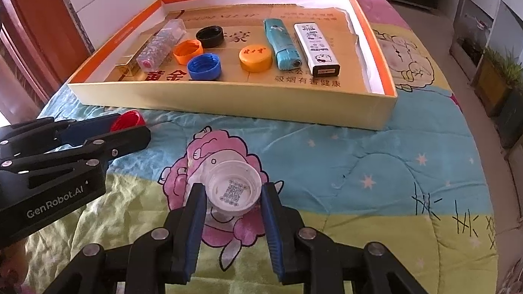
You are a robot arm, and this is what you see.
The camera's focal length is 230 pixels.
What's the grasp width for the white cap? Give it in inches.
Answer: 1.2 inches
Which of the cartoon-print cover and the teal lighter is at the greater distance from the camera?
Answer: The teal lighter
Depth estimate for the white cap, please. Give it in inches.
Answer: 5.0 inches
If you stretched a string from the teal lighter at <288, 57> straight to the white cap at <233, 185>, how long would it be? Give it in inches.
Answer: 4.8 inches
